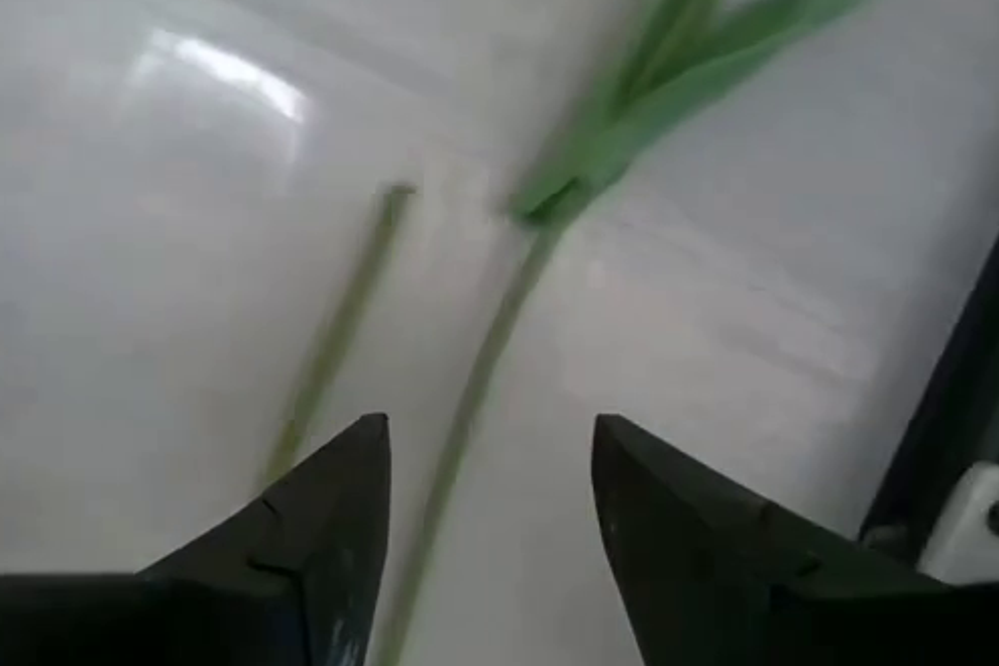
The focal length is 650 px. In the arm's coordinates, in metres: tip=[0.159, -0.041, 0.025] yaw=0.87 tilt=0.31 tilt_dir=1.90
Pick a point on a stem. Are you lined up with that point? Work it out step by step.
Stem: at (336, 338)
Where the gripper would land: (458, 408)
Offset right in the image ≈ -0.025 m
Offset up in the image ≈ 0.016 m
Image right, in the arm's axes = (cos(yaw), sin(yaw)) = (cos(0.87), sin(0.87)) = (0.645, 0.764)
Image up, in the arm's axes = (-sin(yaw), cos(yaw)) = (-0.764, 0.645)
Move = offset right × image right + offset up × image up = -0.025 × (0.645, 0.764) + 0.016 × (-0.764, 0.645) = (-0.028, -0.009) m
Target = tip + move = (0.159, -0.041) + (-0.028, -0.009) = (0.131, -0.050) m
Length of the move = √((-0.028)² + (-0.009)²) = 0.029 m
Lined up (within 0.02 m)? 0.029 ≥ 0.02, so no
